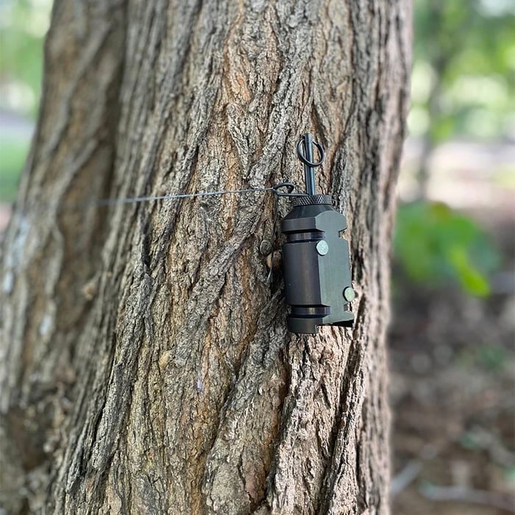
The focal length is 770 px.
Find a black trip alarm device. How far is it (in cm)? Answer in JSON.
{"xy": [315, 255], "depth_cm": 39.4}
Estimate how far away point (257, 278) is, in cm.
41.4
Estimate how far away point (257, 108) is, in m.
0.43
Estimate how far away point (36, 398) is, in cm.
53.8
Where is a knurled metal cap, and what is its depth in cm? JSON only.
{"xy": [311, 200], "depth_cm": 40.6}
